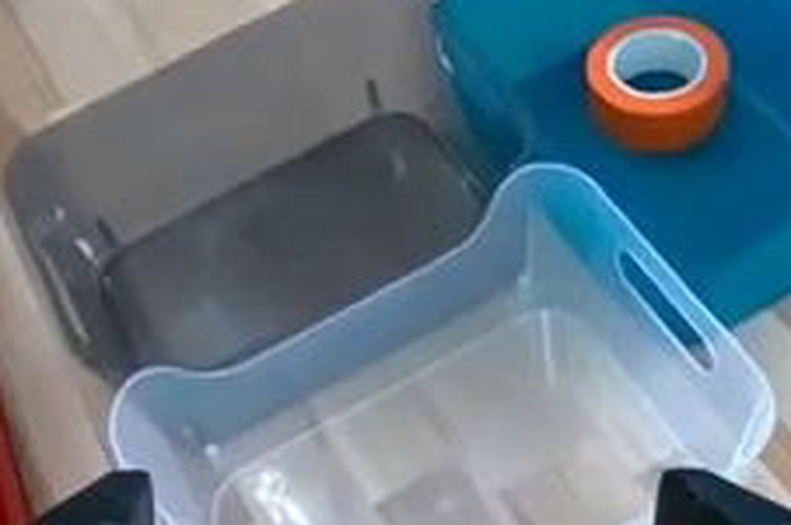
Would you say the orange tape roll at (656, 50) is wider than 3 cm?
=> Yes.
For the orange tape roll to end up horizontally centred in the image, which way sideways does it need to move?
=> Left.
